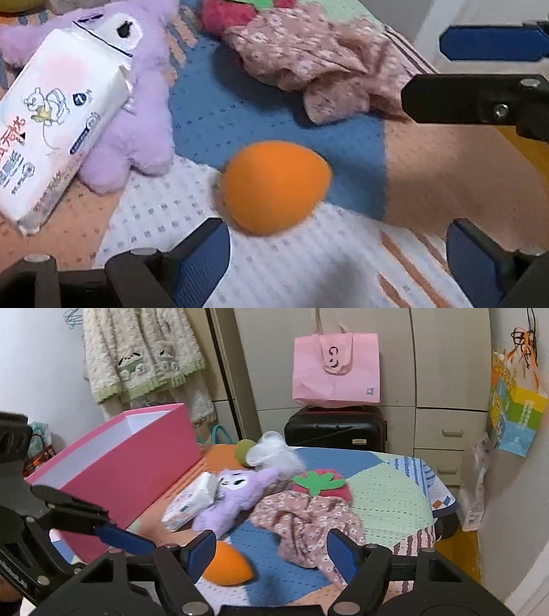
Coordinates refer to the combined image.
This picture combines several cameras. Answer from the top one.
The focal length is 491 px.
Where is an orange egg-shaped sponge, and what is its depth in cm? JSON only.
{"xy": [275, 186], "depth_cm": 20.0}
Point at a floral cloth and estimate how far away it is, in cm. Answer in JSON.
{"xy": [328, 63], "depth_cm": 22.8}
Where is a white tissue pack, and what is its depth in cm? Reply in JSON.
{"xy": [49, 128], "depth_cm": 17.1}
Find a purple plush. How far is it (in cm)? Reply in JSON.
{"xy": [145, 63], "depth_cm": 22.2}
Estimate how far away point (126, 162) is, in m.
0.203
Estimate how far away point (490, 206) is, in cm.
27.3
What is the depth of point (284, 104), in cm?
27.8
